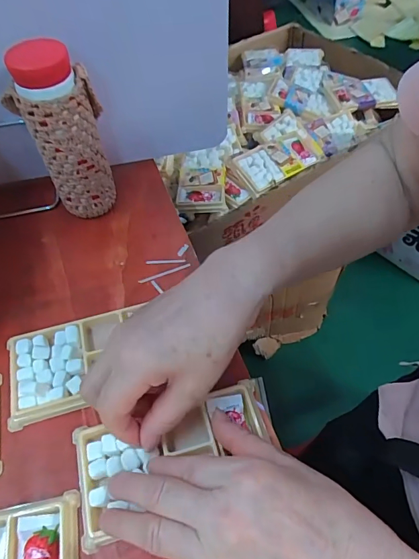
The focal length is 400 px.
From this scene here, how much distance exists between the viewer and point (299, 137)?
658 mm

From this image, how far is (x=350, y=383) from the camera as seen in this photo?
107.9cm

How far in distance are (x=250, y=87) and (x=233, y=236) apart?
1.109 feet

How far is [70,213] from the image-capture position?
1.404 feet

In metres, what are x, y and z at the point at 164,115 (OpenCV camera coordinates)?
(-0.083, -0.306, 0.754)

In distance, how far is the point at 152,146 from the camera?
0.826m

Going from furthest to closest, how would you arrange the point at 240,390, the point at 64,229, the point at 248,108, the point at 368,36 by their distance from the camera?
the point at 368,36, the point at 248,108, the point at 64,229, the point at 240,390

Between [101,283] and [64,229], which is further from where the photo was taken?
[64,229]

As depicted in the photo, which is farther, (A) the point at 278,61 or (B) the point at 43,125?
(A) the point at 278,61

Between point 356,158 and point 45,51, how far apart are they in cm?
26.3

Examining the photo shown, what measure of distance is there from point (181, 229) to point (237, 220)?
7.24 inches

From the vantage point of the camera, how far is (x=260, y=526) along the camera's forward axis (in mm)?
198

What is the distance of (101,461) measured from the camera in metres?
0.277

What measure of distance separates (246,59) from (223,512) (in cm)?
88.4

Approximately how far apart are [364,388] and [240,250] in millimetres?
967

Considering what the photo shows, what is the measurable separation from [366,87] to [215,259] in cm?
65.8

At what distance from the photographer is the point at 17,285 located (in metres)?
0.380

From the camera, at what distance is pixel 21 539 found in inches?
9.86

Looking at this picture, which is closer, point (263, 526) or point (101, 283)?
point (263, 526)

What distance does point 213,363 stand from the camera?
0.820 feet

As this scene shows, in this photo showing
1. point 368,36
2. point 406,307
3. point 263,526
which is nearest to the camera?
point 263,526

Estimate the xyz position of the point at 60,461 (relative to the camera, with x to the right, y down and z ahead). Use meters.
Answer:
(-0.109, 0.133, 0.289)

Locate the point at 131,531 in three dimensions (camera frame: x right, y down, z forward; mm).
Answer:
(-46, 148, 231)
